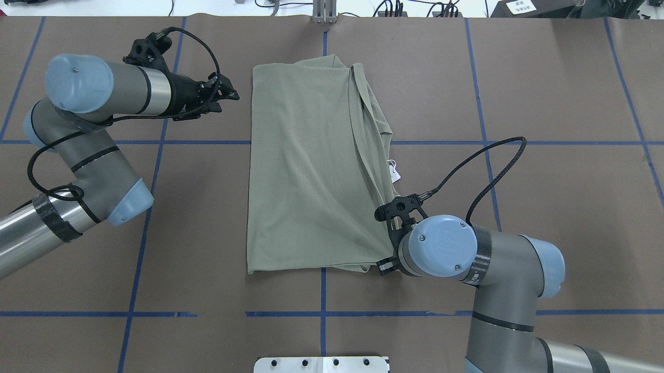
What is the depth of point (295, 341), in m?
0.738
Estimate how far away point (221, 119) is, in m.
0.922
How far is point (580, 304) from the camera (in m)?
0.766
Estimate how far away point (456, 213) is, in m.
0.838
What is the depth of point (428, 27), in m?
1.031
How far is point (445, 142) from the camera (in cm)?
90.3
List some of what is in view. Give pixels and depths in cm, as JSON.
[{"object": "olive green long-sleeve shirt", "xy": [320, 138], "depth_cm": 88.9}, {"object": "aluminium frame post", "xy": [323, 11], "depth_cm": 99.2}, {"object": "white shirt neck tag", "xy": [395, 176], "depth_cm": 86.2}]
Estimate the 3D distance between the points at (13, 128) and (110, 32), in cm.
35.3
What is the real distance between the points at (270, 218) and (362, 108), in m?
0.362
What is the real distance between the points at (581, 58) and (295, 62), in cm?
77.5
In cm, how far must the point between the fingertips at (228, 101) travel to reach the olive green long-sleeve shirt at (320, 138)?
23.4
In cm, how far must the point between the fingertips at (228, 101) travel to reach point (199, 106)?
12.9
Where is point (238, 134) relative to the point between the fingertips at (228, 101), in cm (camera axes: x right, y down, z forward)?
-1.1, 5.3, 12.8
